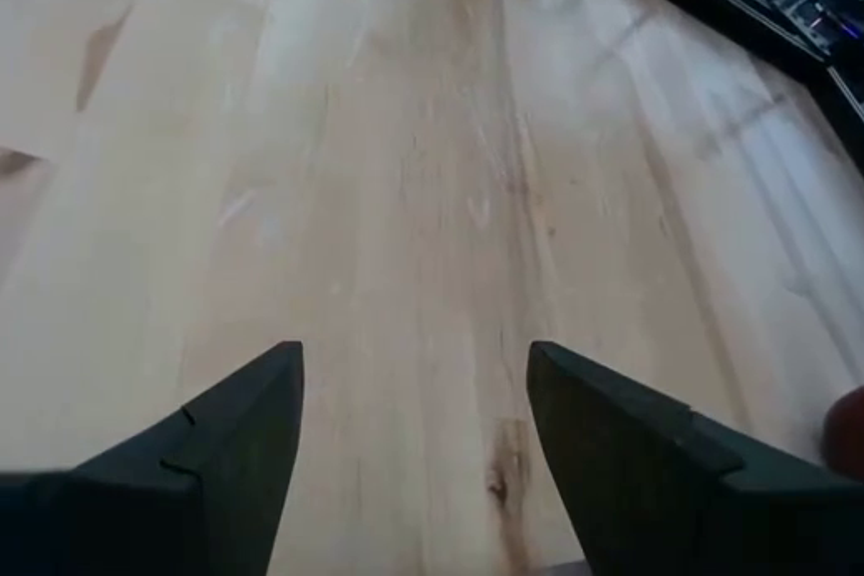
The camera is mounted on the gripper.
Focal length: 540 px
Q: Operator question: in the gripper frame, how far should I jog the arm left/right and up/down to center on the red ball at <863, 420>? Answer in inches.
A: right: 7.4in, down: 3.0in
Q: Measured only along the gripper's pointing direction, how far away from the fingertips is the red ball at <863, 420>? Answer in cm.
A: ~8.6cm
